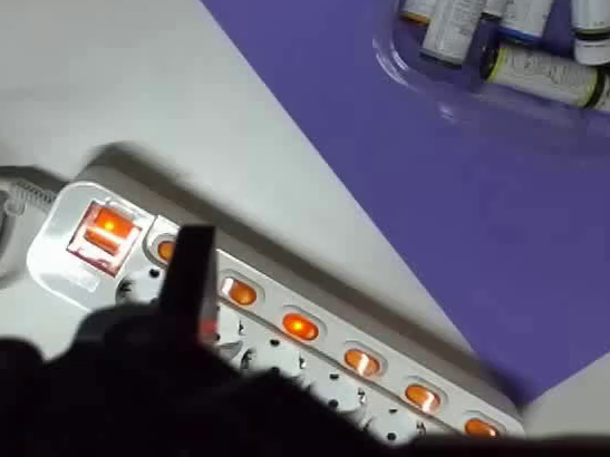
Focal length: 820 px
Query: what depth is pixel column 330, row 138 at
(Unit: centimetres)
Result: The depth is 48.2 centimetres.
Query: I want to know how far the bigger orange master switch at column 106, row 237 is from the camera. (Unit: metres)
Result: That's 0.469 metres.
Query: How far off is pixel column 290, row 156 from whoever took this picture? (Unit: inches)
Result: I'd estimate 19.2 inches.
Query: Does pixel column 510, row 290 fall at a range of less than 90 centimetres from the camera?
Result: yes
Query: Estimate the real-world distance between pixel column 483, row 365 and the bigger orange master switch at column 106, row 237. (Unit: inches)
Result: It's about 9.7 inches.
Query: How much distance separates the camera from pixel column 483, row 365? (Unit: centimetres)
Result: It's 52.6 centimetres away.
